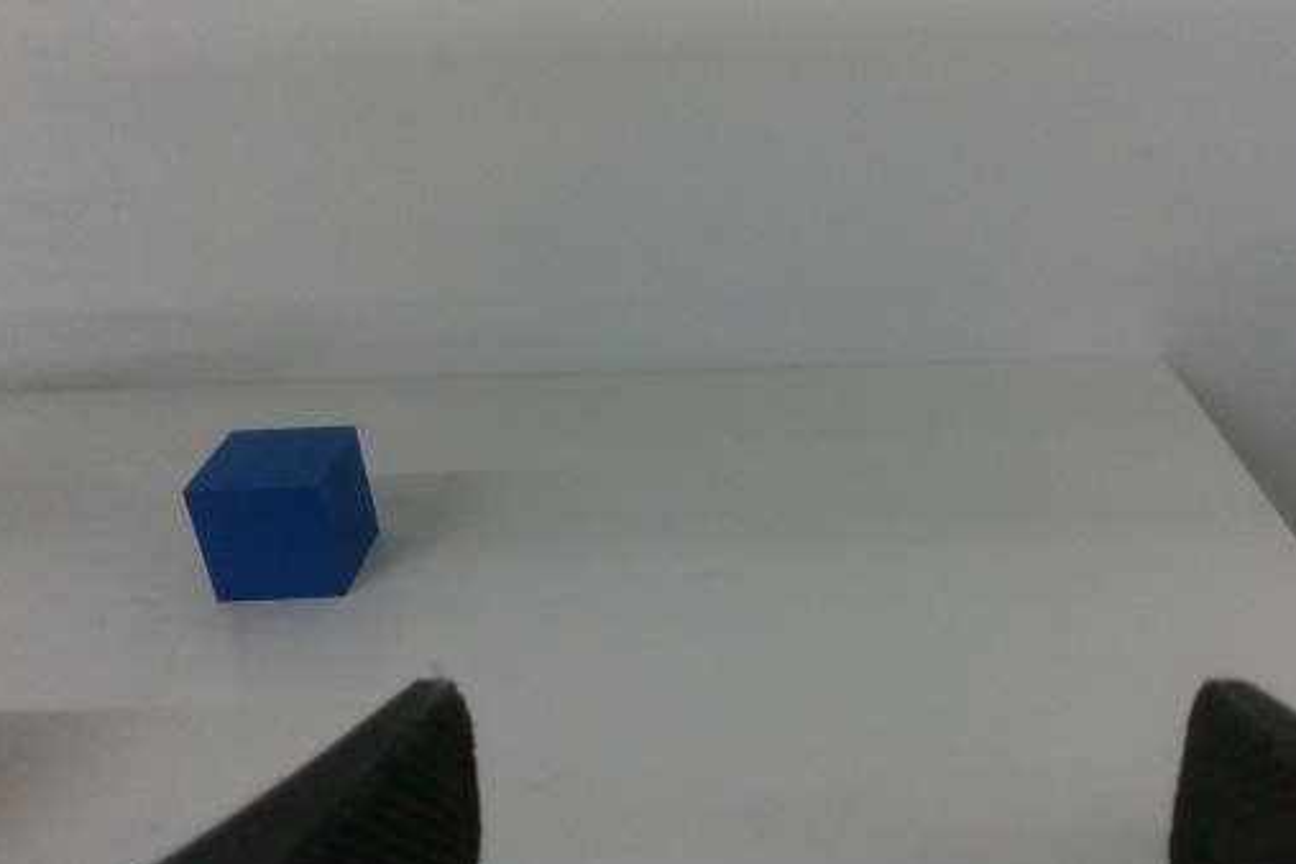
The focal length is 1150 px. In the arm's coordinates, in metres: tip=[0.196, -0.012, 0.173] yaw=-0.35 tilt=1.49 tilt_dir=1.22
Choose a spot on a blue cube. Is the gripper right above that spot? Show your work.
Blue cube: pixel (282, 507)
Where the gripper would land: below the image
Offset right in the image ≈ -0.189 m
Offset up in the image ≈ 0.291 m
Image right, in the arm's axes = (cos(yaw), sin(yaw)) = (cos(-0.35), sin(-0.35)) = (0.939, -0.343)
Image up, in the arm's axes = (-sin(yaw), cos(yaw)) = (0.343, 0.939)
Move = offset right × image right + offset up × image up = -0.189 × (0.939, -0.343) + 0.291 × (0.343, 0.939) = (-0.078, 0.338) m
Goal = tip + move = (0.196, -0.012) + (-0.078, 0.338) = (0.118, 0.326) m
Length of the move = √((-0.078)² + 0.338²) = 0.347 m
Lined up (within 0.02 m)? 0.347 ≥ 0.02, so no
